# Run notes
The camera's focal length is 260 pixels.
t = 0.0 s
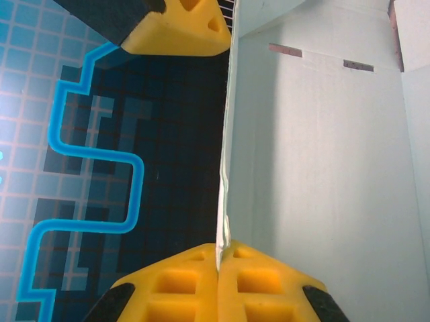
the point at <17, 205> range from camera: 38.3 cm
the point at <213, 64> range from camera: 49.9 cm
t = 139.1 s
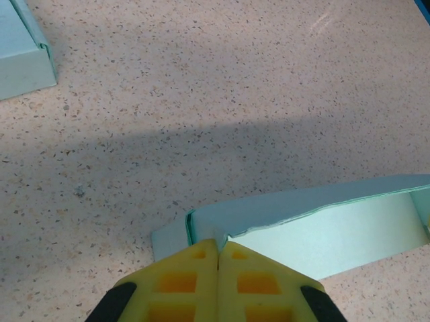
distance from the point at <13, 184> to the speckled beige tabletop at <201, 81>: 18.3 cm
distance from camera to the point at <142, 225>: 20.1 cm
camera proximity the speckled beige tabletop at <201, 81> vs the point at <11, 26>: the point at <11, 26>
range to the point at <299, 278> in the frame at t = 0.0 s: 6.6 cm
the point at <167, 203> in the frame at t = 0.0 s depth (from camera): 44.8 cm
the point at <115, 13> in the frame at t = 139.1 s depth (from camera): 26.0 cm
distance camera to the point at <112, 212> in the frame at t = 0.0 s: 42.1 cm
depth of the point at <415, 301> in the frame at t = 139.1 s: 26.5 cm
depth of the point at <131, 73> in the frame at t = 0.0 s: 45.2 cm
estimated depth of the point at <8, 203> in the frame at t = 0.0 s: 38.0 cm
